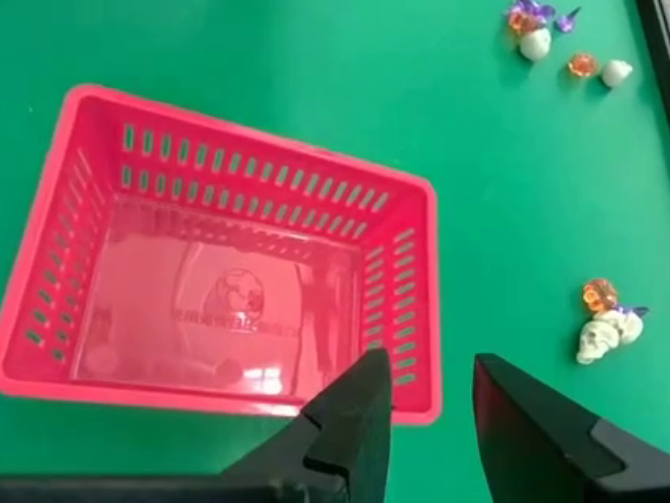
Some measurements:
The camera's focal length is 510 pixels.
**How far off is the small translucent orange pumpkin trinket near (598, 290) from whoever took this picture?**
0.351 m

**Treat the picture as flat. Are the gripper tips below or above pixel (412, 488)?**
above

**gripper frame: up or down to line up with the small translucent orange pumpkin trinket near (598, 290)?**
down

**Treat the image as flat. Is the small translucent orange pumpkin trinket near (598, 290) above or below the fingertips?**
above

